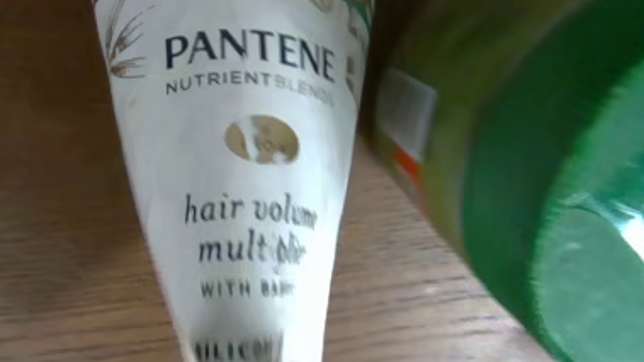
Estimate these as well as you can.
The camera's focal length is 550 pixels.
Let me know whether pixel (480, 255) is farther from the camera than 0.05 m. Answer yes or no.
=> yes
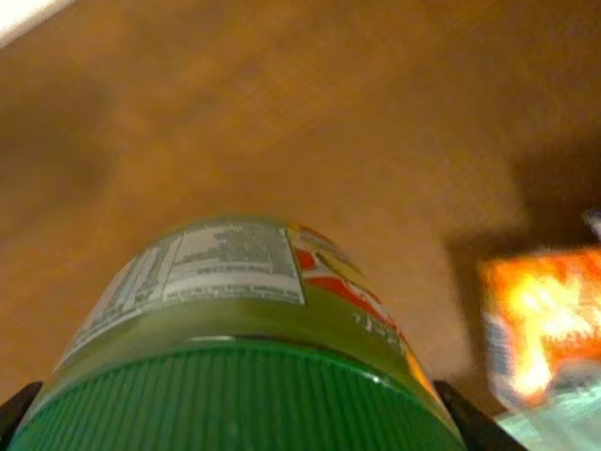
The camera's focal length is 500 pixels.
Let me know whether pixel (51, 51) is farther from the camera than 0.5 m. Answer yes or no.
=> no
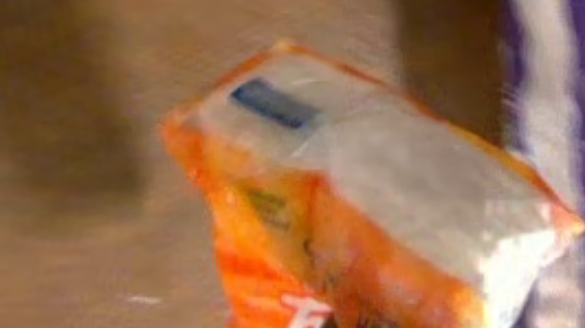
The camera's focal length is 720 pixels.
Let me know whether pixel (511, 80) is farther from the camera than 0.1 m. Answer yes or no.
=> yes
